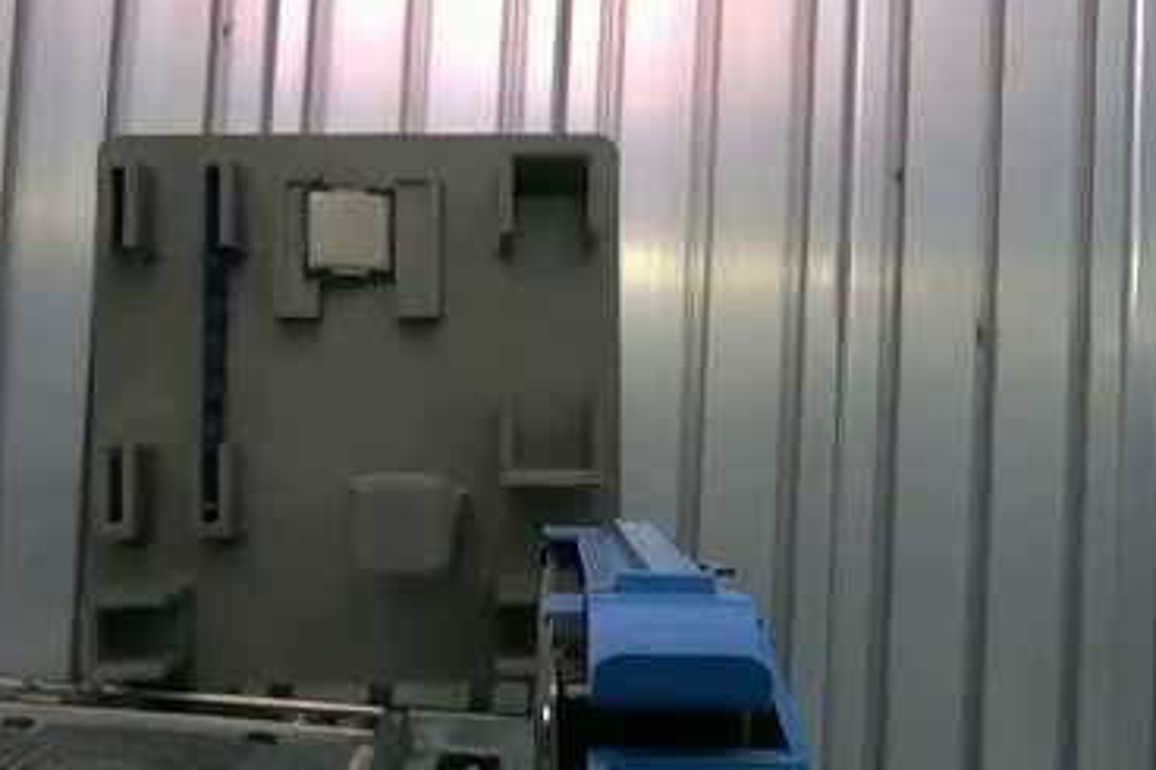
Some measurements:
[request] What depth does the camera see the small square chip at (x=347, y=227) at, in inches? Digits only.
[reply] 19.2
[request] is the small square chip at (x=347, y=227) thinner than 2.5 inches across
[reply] yes
